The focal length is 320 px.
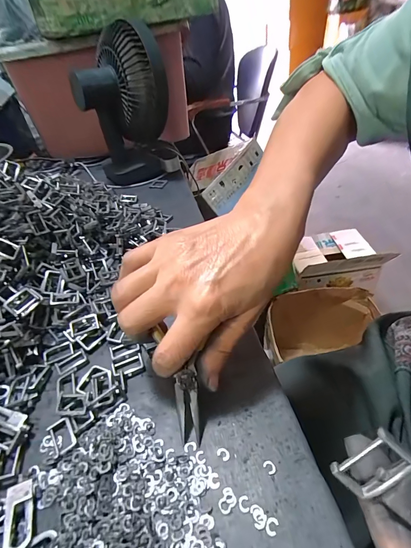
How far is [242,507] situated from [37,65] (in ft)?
2.316

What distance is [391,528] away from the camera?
11.4 centimetres

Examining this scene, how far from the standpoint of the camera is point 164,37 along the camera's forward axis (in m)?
0.559

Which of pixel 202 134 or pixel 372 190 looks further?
pixel 372 190

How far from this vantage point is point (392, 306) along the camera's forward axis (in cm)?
135.6

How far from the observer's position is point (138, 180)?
54.0 centimetres

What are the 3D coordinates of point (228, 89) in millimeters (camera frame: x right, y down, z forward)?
(113, -911, 1570)

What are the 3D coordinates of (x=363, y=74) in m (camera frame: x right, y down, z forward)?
(0.134, -0.169, 0.269)

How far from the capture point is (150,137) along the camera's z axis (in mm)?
572

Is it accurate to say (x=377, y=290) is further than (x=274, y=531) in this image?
Yes

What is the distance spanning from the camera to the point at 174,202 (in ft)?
1.576

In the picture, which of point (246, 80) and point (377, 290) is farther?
point (246, 80)

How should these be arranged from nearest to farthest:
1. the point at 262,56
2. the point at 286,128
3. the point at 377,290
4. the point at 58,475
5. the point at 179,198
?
the point at 58,475
the point at 286,128
the point at 179,198
the point at 377,290
the point at 262,56

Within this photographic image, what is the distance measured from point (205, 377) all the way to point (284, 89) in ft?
1.025

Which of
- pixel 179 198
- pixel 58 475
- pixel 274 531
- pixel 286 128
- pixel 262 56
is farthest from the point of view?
pixel 262 56

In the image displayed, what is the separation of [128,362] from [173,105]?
80.7 cm

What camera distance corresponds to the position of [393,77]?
253mm

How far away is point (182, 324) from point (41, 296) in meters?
0.169

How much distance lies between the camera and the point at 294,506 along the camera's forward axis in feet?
0.590

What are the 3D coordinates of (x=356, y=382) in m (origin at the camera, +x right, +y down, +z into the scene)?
(0.152, 0.109, 0.319)

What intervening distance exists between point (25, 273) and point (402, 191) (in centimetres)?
217.0

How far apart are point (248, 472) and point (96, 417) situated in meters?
0.113

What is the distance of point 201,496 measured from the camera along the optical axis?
0.617 feet
